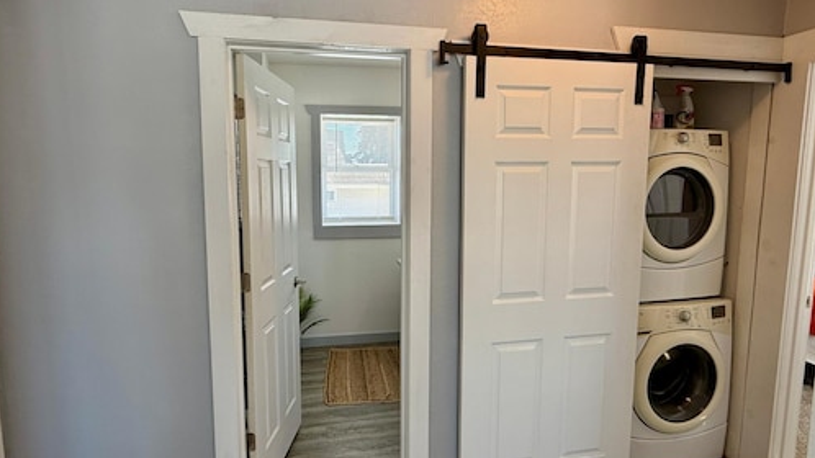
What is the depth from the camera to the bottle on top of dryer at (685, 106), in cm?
218.2
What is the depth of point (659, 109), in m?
2.07
